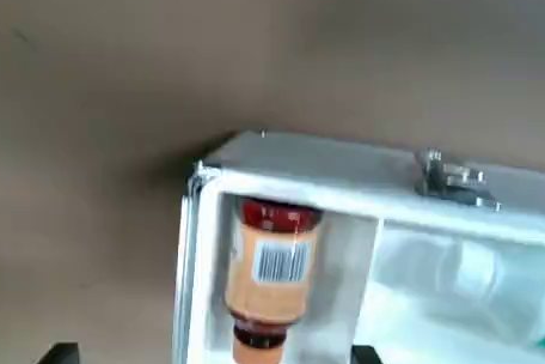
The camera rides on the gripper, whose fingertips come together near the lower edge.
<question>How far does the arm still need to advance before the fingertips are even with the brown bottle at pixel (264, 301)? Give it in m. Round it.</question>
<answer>approximately 0.08 m</answer>
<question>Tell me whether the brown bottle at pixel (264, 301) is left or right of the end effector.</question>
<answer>right</answer>
